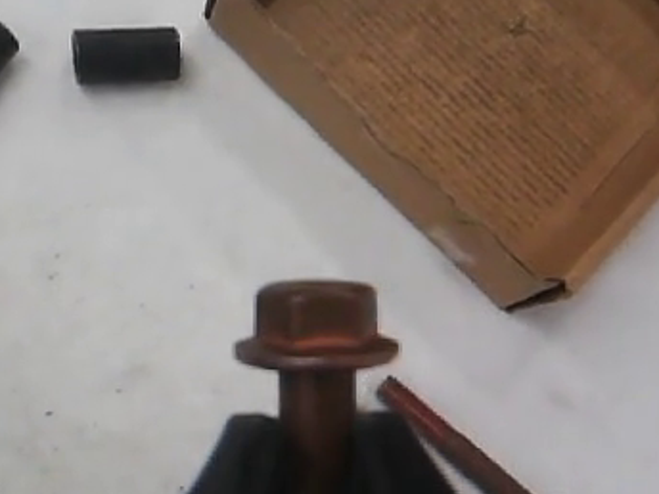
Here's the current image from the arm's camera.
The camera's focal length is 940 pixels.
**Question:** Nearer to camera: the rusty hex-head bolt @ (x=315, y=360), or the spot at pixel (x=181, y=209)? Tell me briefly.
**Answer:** Should be the rusty hex-head bolt @ (x=315, y=360).

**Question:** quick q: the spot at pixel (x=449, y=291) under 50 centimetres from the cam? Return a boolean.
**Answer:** True

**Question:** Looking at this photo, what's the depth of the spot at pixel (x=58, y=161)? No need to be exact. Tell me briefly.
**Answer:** It's about 30 centimetres away.

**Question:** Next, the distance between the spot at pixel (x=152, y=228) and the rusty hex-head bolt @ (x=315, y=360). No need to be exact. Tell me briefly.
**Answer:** My estimate is 21 centimetres.

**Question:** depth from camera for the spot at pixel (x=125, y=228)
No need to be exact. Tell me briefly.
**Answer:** I'd say 30 centimetres.

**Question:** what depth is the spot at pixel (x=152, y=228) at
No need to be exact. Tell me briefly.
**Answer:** 30 centimetres, roughly.

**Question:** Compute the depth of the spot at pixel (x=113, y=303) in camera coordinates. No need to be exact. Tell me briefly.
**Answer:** That's 29 centimetres.

